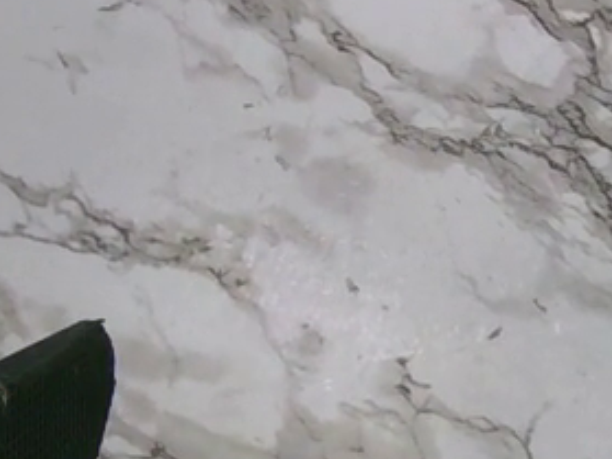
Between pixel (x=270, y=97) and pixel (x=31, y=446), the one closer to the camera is pixel (x=31, y=446).
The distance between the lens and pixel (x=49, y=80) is 378 mm.
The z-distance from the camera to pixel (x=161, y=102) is 373 mm.
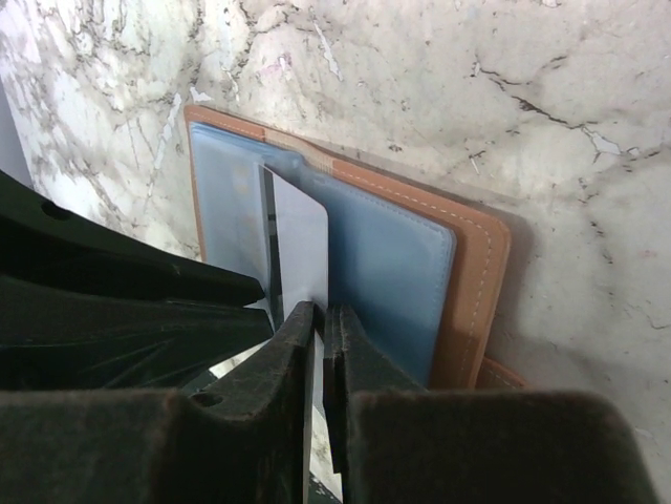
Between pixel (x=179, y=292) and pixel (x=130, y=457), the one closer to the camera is pixel (x=130, y=457).
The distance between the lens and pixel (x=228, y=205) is 192 mm.
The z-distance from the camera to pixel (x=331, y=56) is 134 mm.
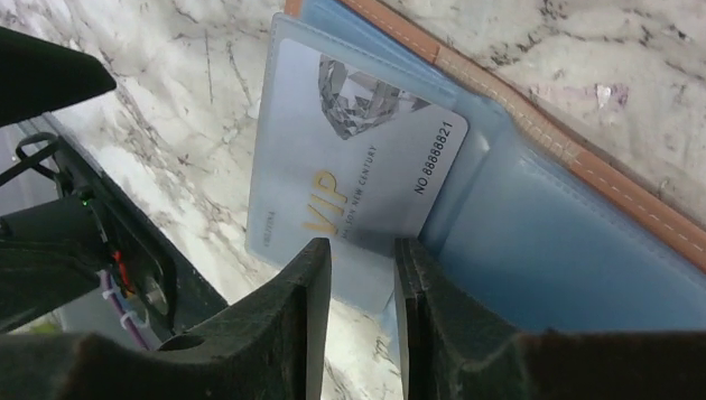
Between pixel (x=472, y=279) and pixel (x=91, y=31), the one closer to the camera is pixel (x=472, y=279).
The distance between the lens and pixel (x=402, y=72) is 126 mm.
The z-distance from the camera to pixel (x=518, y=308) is 128 mm.
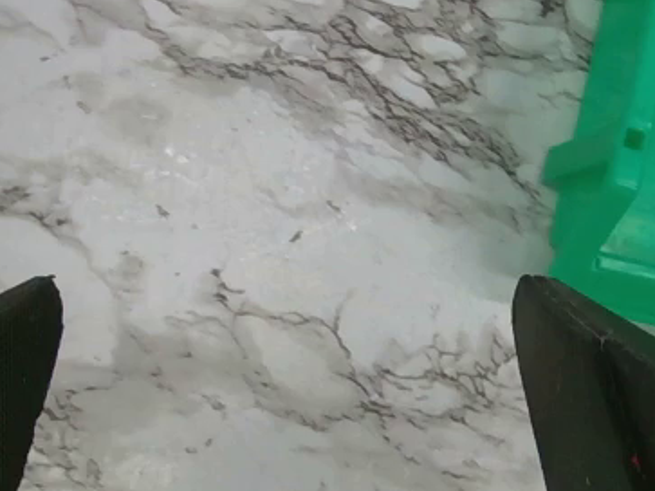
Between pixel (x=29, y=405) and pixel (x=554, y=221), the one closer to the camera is pixel (x=29, y=405).
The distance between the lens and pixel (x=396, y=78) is 328 mm.
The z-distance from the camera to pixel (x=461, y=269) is 328 mm.
